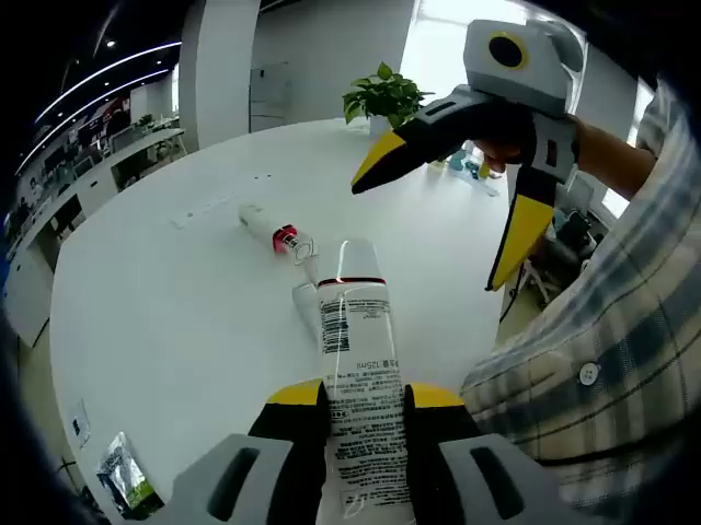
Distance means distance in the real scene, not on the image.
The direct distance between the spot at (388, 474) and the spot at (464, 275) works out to thirty-four centimetres.
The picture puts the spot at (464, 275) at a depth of thirty-six centimetres.
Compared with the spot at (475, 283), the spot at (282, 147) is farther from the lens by thirty-six centimetres.
